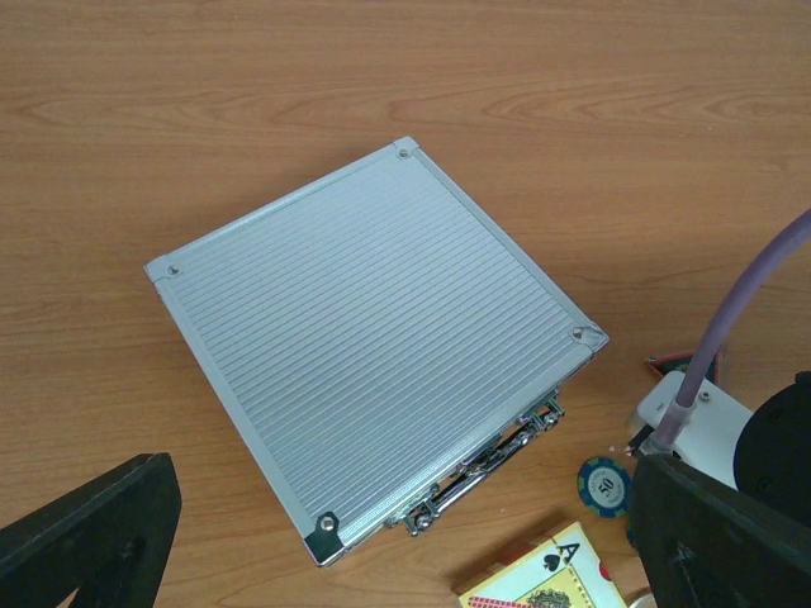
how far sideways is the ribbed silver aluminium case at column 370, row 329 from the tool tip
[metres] 0.019m left
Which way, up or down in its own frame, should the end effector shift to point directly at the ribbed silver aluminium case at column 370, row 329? down
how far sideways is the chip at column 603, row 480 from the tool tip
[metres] 0.140m right
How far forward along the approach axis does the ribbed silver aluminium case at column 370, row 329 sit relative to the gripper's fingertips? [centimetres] 18.3cm
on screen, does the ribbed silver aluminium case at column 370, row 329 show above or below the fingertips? above
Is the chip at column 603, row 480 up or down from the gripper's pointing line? down
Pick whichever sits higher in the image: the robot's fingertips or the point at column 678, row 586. the robot's fingertips
